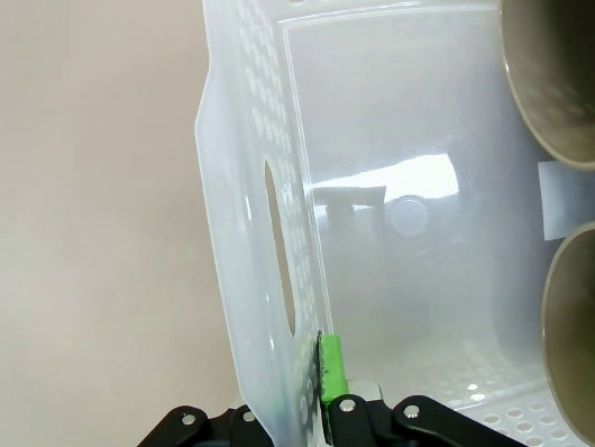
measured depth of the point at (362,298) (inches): 8
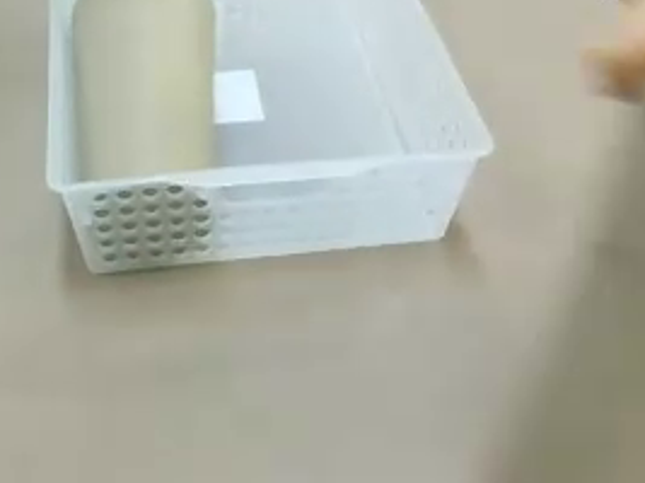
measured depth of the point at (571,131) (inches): 22
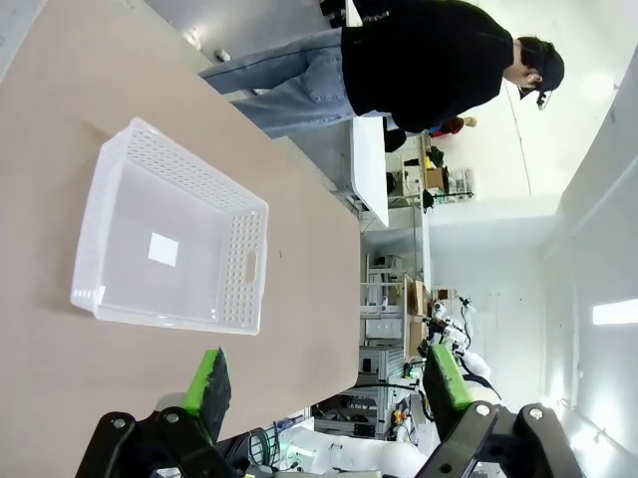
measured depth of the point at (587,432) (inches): 79
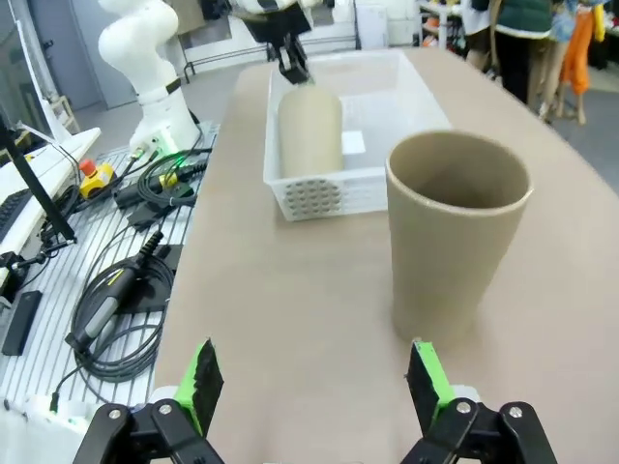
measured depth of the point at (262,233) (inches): 16
